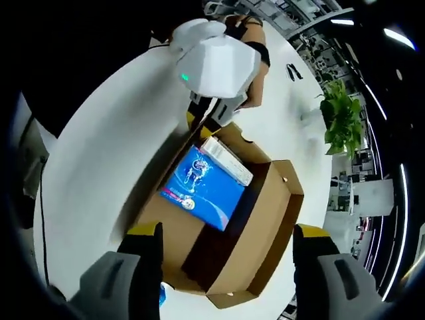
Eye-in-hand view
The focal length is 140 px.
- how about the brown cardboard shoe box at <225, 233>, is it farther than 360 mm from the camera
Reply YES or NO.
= NO
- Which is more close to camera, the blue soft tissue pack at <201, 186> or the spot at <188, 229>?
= blue soft tissue pack at <201, 186>
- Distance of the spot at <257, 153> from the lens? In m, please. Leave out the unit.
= 0.274
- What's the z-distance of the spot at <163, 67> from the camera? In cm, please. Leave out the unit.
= 26.1
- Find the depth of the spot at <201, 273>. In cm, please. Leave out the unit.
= 20.3
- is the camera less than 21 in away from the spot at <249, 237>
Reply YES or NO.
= YES
